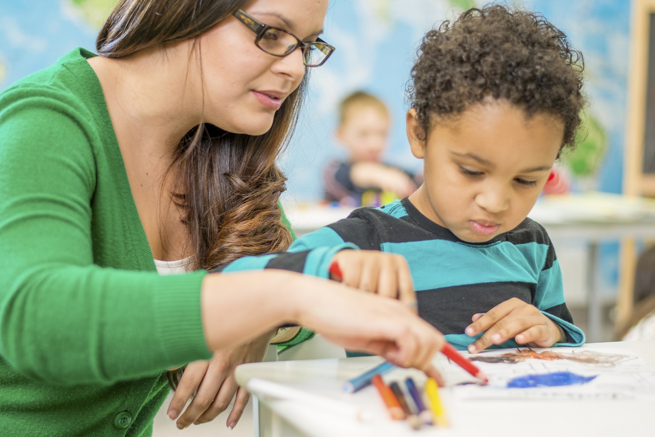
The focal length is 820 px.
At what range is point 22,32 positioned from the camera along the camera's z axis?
3.68 m

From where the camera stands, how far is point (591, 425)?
663mm

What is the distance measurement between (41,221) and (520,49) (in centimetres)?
63

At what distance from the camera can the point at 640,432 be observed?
65 cm

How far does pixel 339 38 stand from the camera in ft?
13.8

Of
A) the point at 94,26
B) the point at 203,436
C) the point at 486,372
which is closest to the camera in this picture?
the point at 486,372

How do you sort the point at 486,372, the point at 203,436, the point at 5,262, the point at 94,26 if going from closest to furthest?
the point at 5,262, the point at 486,372, the point at 203,436, the point at 94,26

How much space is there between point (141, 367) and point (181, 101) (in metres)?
0.49

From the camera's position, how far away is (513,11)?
116 cm

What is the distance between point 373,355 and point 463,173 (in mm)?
259

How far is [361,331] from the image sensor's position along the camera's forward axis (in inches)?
27.9

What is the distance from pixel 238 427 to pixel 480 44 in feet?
6.24

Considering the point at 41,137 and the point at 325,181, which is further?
the point at 325,181

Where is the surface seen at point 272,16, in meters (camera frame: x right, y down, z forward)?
(-0.07, -0.26, 1.05)

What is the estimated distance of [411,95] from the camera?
1162 millimetres

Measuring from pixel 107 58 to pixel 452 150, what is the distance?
0.48 metres

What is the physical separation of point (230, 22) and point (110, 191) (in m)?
0.27

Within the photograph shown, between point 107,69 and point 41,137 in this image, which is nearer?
point 41,137

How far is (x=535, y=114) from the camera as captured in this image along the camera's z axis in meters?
1.03

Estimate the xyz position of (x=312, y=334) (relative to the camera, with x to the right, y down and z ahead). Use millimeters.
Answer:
(-22, 174, 1219)

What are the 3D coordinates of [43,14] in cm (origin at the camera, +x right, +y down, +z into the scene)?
(-130, -93, 371)

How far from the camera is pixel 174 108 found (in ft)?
3.63

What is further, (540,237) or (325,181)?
(325,181)
